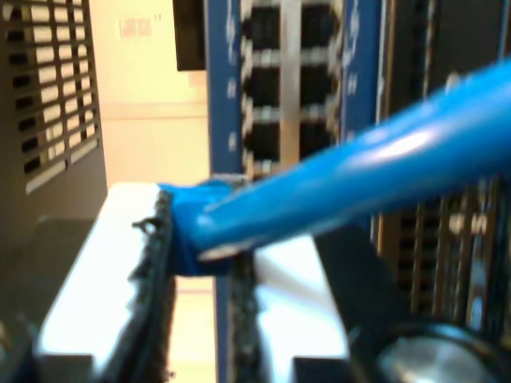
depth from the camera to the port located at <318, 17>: 16.0 cm
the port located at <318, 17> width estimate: 1.0 cm
